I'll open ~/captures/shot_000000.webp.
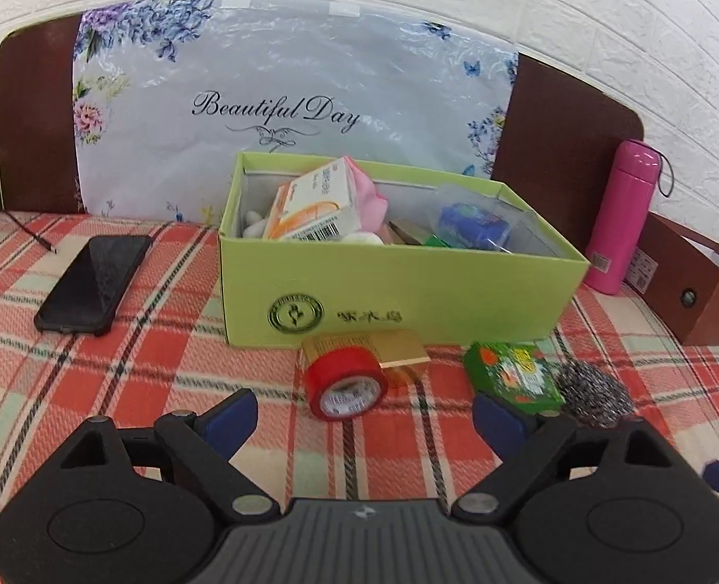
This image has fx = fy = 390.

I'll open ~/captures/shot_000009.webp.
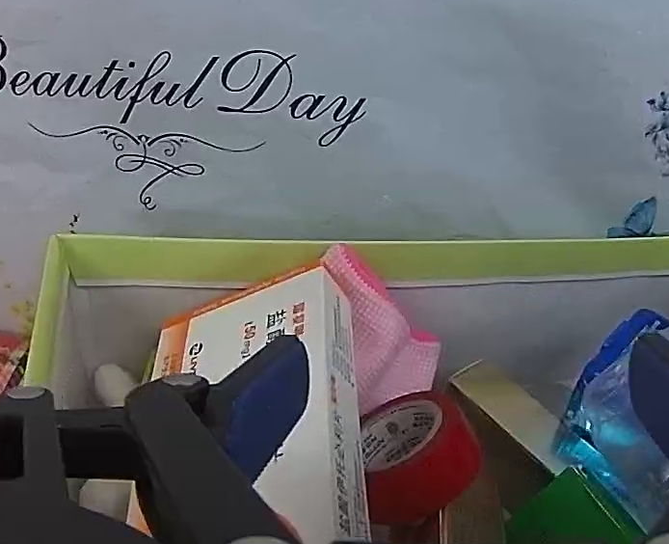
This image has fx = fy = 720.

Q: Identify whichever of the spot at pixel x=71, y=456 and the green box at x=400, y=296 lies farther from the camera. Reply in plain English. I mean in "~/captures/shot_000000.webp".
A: I think the green box at x=400, y=296.
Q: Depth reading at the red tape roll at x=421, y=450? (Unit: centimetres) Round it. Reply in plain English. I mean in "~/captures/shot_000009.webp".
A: I'd estimate 21 centimetres.
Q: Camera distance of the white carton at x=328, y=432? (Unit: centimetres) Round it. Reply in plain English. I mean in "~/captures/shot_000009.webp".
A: Around 18 centimetres.
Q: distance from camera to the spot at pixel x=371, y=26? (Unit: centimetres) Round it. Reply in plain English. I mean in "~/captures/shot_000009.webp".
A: The depth is 25 centimetres.
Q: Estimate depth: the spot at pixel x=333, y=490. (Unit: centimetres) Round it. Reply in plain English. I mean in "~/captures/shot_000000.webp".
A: Close to 18 centimetres.
